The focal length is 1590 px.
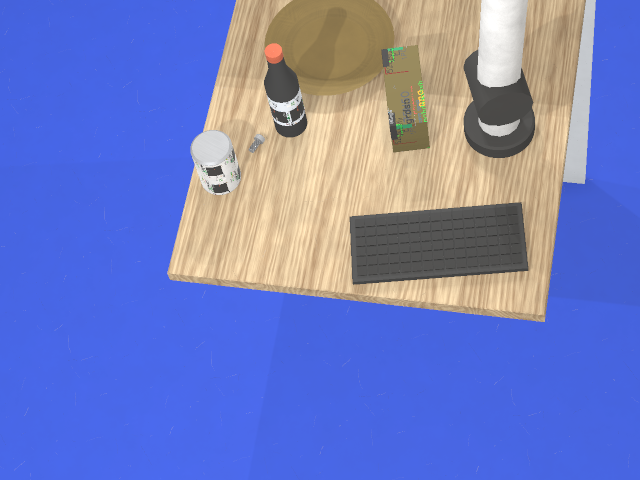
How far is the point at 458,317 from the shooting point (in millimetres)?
3722

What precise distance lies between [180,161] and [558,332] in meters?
1.055

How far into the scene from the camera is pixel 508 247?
2713 millimetres

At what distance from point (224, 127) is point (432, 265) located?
0.491 m

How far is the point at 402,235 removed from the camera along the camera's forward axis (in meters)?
2.748

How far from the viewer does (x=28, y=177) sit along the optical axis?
4.051m

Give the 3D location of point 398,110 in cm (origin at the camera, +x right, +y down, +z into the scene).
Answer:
(13.8, -22.8, 278.6)

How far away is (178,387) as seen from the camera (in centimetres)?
371.9

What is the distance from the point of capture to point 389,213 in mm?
2775

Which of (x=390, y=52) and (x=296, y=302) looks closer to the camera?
(x=390, y=52)

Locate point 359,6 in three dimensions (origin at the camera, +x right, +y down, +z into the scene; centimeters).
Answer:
(7.5, -44.1, 299.6)

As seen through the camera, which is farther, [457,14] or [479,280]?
[457,14]

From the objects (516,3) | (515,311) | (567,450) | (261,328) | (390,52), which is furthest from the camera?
(261,328)

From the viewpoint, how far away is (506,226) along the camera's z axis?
2732 millimetres

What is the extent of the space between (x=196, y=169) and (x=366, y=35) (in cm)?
43.5

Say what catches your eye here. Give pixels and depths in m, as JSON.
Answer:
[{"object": "box", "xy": [405, 98], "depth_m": 2.796}, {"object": "can", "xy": [215, 162], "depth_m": 2.755}]

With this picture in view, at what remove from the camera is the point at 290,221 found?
2807 millimetres

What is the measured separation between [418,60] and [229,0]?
4.958ft
